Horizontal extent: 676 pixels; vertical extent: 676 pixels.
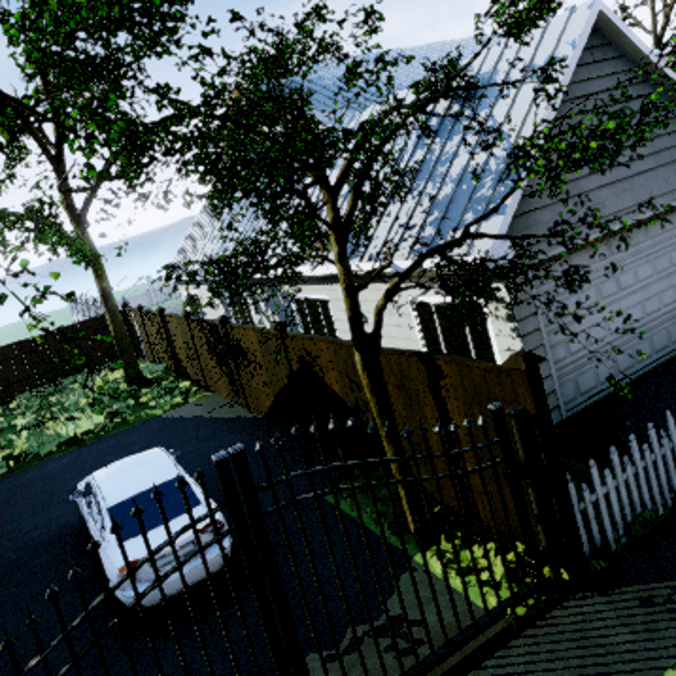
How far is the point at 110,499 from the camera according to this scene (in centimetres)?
886

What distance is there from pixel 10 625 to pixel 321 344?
248 inches

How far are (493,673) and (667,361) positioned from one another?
667 centimetres

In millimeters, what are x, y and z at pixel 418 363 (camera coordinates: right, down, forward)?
(1069, 292, 8563)

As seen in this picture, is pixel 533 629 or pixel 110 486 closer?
pixel 533 629

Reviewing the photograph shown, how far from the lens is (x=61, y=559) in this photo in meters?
10.5

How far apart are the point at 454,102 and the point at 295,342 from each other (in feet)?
18.4

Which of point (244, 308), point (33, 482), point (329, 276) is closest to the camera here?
point (329, 276)

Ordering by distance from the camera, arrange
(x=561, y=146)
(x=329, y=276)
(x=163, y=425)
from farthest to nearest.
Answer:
1. (x=163, y=425)
2. (x=329, y=276)
3. (x=561, y=146)

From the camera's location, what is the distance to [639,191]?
1063cm

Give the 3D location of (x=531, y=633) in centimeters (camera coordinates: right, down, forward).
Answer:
(194, 296, 688)

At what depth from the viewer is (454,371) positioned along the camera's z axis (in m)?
7.95

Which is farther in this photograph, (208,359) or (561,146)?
(208,359)

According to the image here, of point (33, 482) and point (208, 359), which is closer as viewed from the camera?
point (33, 482)

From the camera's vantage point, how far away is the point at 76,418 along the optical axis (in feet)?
60.6

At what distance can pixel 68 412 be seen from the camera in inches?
753

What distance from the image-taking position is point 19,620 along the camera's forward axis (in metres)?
9.02

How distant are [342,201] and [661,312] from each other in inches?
256

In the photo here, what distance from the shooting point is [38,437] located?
17.6 meters

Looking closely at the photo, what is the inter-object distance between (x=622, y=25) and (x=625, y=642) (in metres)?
8.87

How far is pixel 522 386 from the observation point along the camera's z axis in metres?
6.89

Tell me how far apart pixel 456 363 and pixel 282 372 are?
5.75 meters

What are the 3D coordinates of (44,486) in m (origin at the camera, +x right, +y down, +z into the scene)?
(-6.88, 3.38, 14.08)
